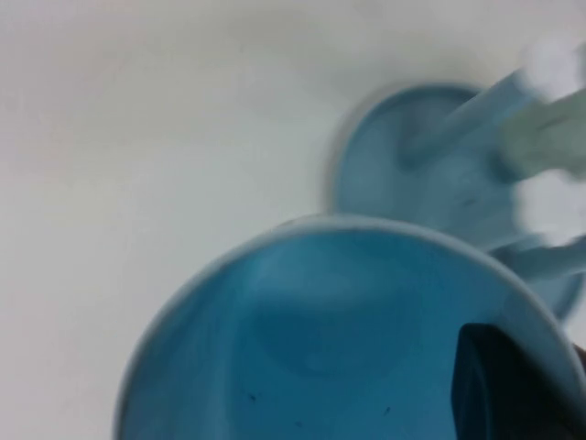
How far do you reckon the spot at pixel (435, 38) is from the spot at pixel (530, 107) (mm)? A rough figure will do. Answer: 133mm
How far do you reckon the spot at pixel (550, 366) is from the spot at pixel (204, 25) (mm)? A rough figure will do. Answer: 361mm
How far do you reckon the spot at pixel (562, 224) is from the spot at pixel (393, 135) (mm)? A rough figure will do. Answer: 171mm
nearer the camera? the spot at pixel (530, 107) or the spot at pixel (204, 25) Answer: the spot at pixel (530, 107)
